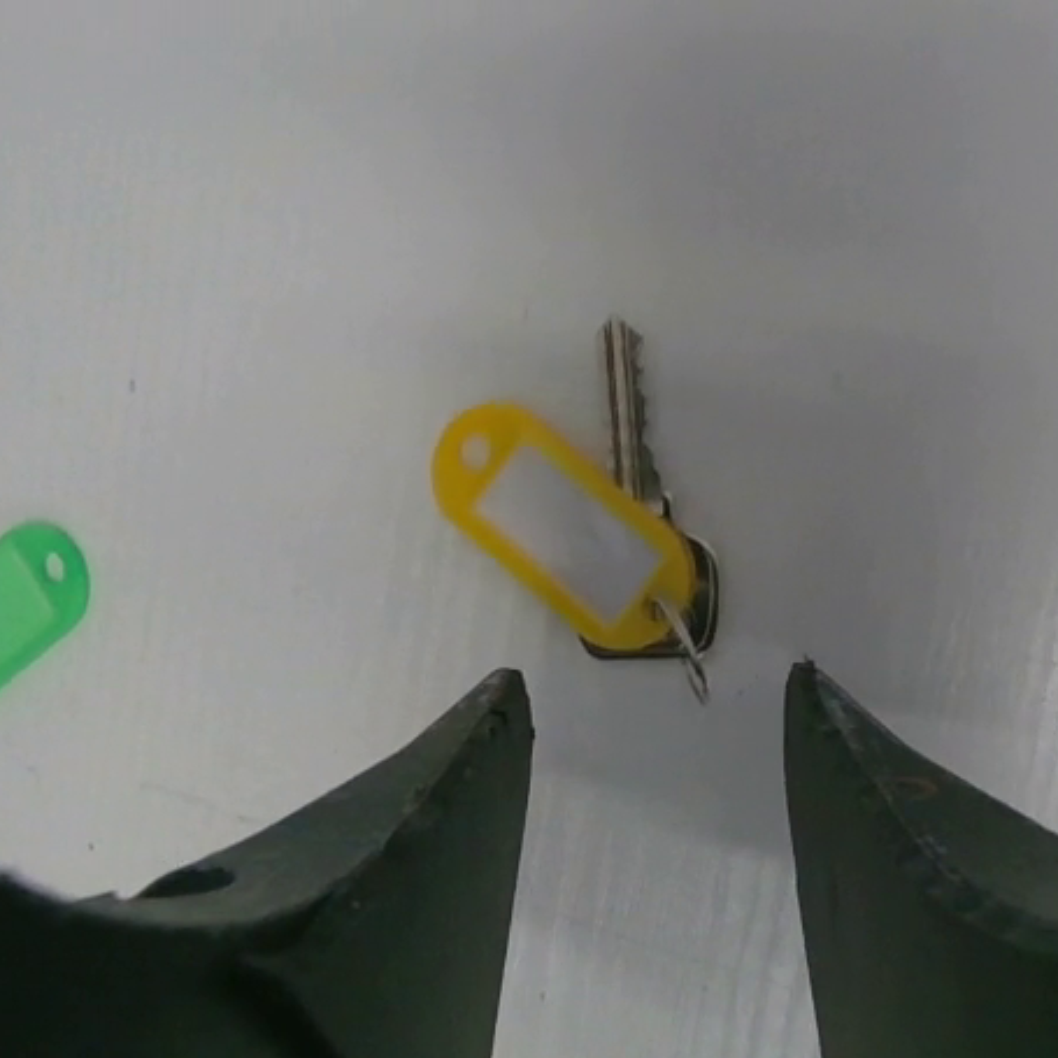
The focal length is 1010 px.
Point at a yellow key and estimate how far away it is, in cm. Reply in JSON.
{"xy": [542, 510], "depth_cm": 16.0}
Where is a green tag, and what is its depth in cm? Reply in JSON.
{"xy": [8, 605], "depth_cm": 18.9}
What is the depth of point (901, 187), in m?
0.14
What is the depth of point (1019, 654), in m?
0.14
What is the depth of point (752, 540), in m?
0.15
